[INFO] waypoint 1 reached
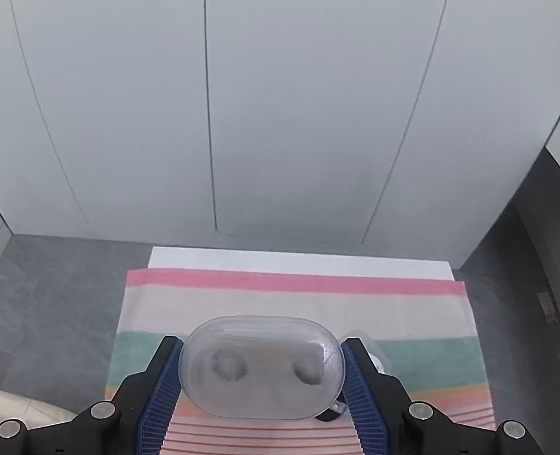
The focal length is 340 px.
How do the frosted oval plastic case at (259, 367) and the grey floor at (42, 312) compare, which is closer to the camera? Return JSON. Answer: {"answer": "frosted oval plastic case"}
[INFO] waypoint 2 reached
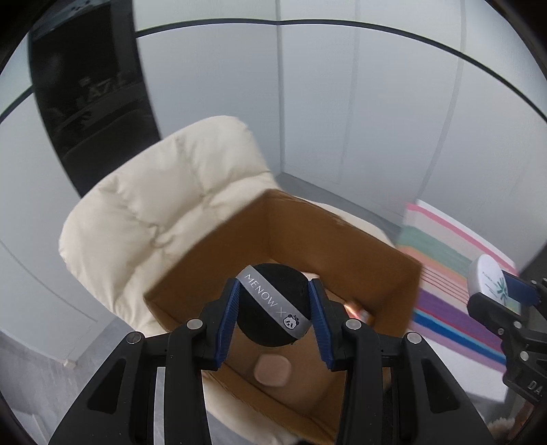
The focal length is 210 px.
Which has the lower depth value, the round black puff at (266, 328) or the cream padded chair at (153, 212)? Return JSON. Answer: {"answer": "round black puff"}
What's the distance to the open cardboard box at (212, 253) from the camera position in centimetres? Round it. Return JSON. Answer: {"answer_cm": 31}
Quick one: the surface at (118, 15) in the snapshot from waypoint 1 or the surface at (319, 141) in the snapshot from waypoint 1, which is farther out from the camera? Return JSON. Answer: {"answer": "surface at (319, 141) in the snapshot from waypoint 1"}
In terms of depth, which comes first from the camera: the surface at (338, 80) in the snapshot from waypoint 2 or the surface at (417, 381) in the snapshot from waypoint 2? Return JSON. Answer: {"answer": "surface at (417, 381) in the snapshot from waypoint 2"}
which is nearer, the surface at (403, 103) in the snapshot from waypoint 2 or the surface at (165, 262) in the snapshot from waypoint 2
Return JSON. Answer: {"answer": "surface at (165, 262) in the snapshot from waypoint 2"}
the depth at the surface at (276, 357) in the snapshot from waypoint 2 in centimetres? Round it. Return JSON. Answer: {"answer_cm": 33}
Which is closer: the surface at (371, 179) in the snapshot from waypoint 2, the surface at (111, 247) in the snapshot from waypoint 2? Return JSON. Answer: {"answer": "surface at (111, 247) in the snapshot from waypoint 2"}
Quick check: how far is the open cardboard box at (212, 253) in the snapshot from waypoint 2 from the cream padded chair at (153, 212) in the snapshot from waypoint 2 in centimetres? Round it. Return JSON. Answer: {"answer_cm": 16}
